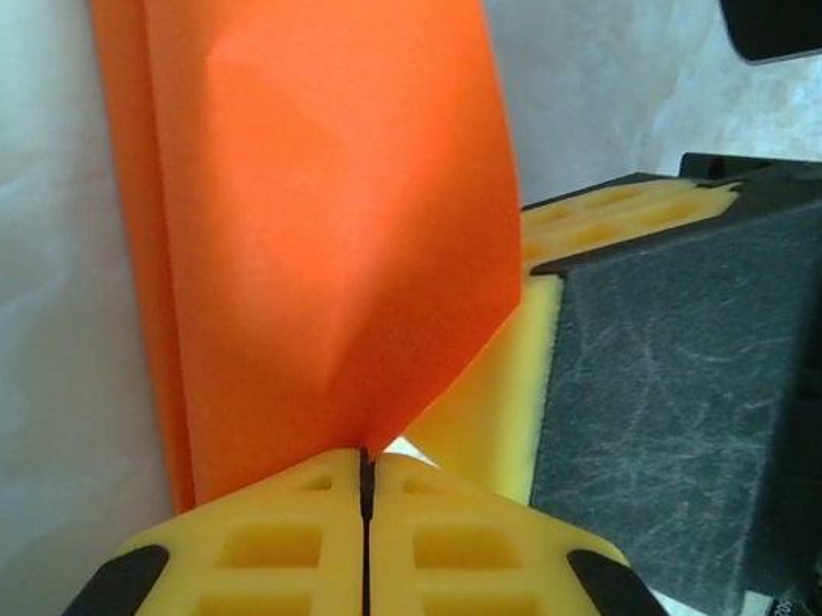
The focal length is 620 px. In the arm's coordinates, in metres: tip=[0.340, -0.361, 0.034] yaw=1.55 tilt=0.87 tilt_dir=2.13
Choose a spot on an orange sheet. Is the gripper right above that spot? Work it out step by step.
Orange sheet: at (316, 167)
Spot straight below the gripper: (300, 456)
Error right in the picture ≈ -0.013 m (as if seen from straight overhead; perspective puts the point's pixel right of the landing spot)
Error up in the picture ≈ 0.047 m
Picture right, in the arm's axes = (cos(yaw), sin(yaw)) = (cos(1.55), sin(1.55)) = (0.021, 1.000)
Picture up, in the arm's axes = (-sin(yaw), cos(yaw)) = (-1.000, 0.021)
Move = error right * picture right + error up * picture up = -0.013 * (0.021, 1.000) + 0.047 * (-1.000, 0.021) = (-0.047, -0.012) m
Goal = tip + move = (0.340, -0.361) + (-0.047, -0.012) = (0.293, -0.373) m
Distance to move = sqrt((-0.047)^2 + (-0.012)^2) = 0.049 m
Lined up (within 0.02 m)? 0.049 >= 0.02, so no
